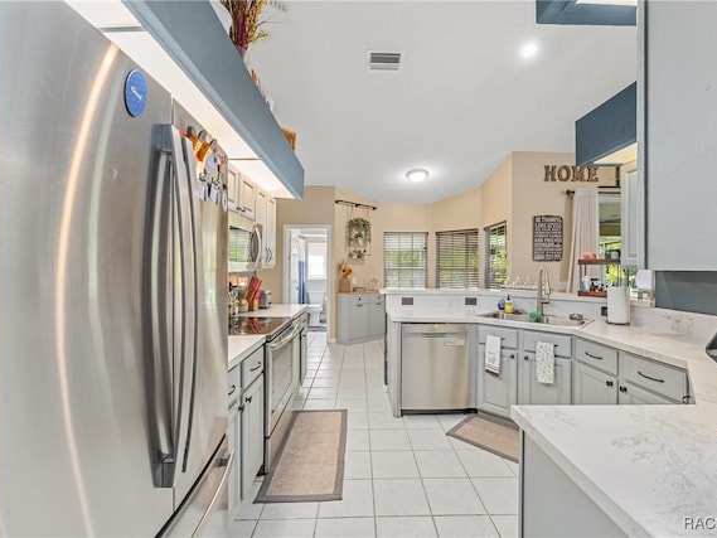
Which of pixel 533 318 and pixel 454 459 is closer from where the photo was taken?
pixel 454 459

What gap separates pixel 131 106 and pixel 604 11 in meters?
1.56

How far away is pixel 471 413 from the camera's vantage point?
3.08 metres

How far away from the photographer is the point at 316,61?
9.65 feet

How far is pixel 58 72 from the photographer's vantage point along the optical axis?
1.94 ft

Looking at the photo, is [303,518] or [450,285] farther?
[450,285]

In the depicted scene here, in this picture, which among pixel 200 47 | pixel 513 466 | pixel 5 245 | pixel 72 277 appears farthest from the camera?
pixel 513 466

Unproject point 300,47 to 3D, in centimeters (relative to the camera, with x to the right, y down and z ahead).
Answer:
(-45, -176, 276)

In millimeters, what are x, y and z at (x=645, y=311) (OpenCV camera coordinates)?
(2111, 314, 2446)

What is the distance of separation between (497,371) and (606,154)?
5.85 feet

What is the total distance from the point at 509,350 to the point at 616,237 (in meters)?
3.07

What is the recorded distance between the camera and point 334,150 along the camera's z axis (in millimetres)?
4761

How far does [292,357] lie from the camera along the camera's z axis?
9.94ft

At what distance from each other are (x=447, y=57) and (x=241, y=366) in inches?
112

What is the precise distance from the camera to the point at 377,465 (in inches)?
91.7

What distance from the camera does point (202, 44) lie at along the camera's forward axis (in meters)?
1.20

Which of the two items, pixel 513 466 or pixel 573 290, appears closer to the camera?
pixel 513 466

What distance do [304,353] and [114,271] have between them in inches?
120

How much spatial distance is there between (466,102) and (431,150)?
1.15 meters

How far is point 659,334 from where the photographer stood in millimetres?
2152

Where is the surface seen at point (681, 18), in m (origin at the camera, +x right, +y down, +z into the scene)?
(0.61, -0.48, 0.63)

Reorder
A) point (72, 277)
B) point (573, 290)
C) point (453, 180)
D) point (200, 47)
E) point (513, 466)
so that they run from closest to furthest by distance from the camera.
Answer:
point (72, 277) → point (200, 47) → point (513, 466) → point (573, 290) → point (453, 180)

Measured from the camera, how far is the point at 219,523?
130cm
